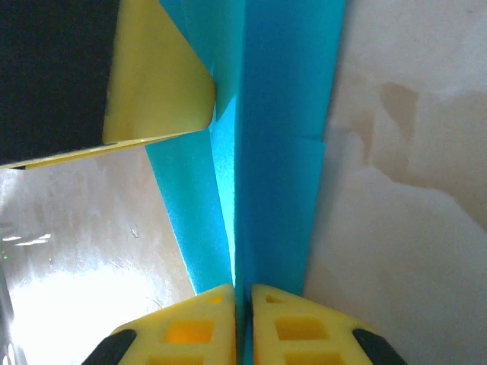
(1) The sheet at (x=281, y=153): left or right of the hand?
Solution: right
(2) How far ahead of the fingertips is the sheet at (x=281, y=153), measured along the gripper's pointing direction? Roughly is fine.
Solution: 16 mm ahead.
